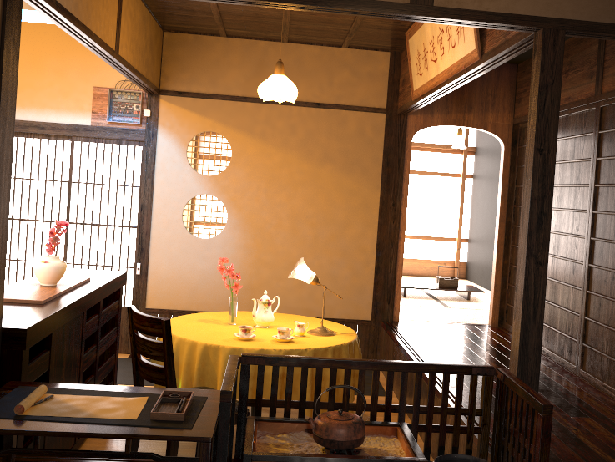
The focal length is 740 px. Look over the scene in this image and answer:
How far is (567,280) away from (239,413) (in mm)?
3418

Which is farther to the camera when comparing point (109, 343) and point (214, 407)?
point (109, 343)

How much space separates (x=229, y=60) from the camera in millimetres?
6968

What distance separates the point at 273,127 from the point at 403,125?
4.10 ft

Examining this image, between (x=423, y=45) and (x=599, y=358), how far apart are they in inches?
103

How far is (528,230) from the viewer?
10.6 feet

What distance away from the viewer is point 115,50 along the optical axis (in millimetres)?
5012

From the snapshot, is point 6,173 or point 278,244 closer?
point 6,173

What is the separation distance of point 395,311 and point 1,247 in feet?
15.1

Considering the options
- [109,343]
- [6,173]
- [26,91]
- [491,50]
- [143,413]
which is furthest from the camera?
[26,91]

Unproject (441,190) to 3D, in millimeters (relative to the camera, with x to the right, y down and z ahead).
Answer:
(2878, -876, 15691)

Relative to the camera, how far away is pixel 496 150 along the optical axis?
1024cm

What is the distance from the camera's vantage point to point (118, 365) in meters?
6.62

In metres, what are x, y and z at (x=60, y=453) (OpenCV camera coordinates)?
(-0.84, 0.75, 2.60)

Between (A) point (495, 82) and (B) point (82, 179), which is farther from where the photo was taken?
(B) point (82, 179)

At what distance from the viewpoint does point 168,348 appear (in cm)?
379

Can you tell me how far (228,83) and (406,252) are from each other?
366 inches

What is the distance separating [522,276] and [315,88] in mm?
4162

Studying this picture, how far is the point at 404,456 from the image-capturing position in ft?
9.06

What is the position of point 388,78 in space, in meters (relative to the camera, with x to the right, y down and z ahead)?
(0.78, -1.46, 7.04)

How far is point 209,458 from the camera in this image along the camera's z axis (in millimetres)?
2610

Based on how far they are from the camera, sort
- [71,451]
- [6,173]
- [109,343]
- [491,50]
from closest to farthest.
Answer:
[71,451], [6,173], [491,50], [109,343]

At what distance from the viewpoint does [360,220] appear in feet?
23.3
